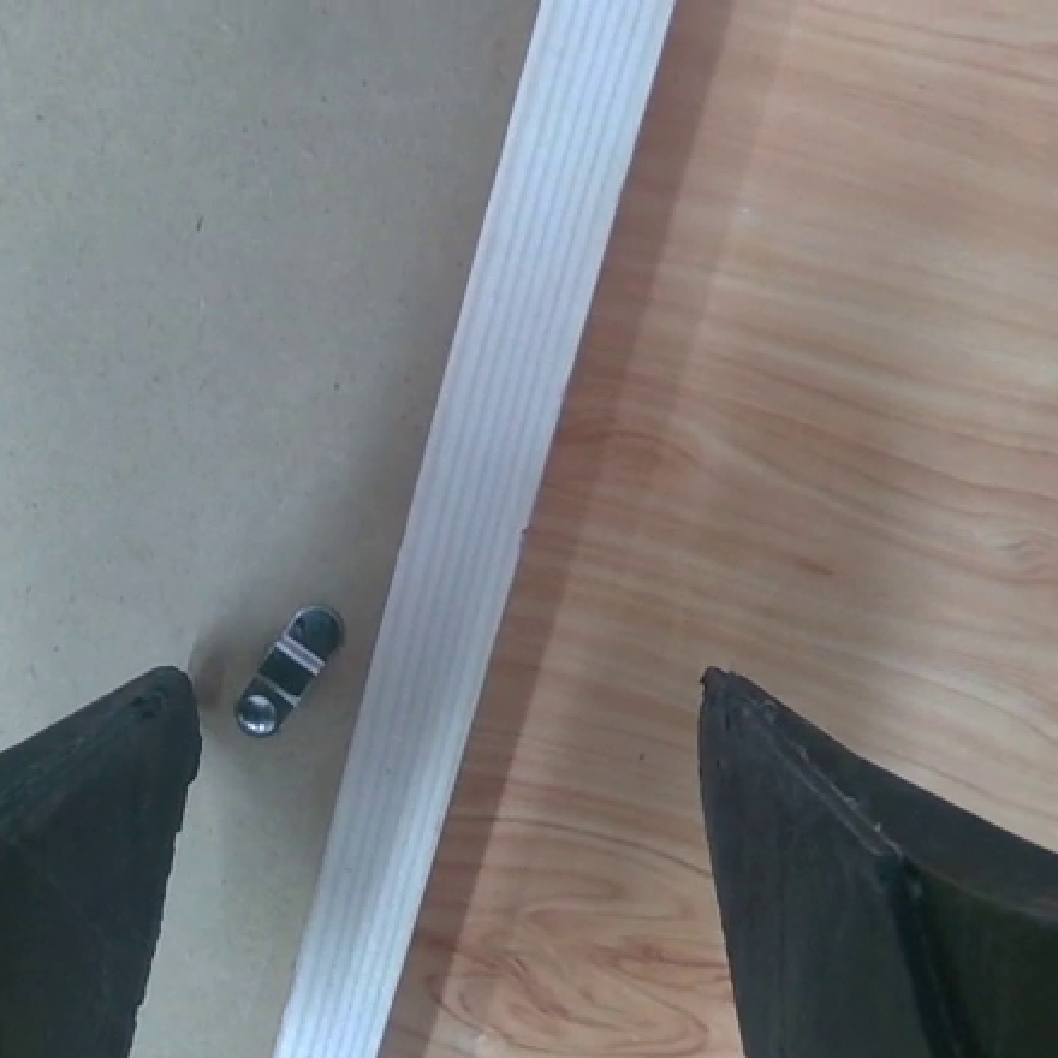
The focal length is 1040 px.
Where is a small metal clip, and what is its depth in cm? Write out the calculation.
Location: (311, 638)
Opposite edges: (245, 729), (331, 610)
Size in pixels = √((331 − 245)² + (729 − 610)²) = 147 px
Physical size ≈ 2.3 cm
Distance = focal length × physical size / size in pixels = 1040 × 2.3 / 147 = 16.3 cm
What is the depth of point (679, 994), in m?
0.17
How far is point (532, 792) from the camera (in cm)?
16.2
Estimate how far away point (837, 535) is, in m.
0.15
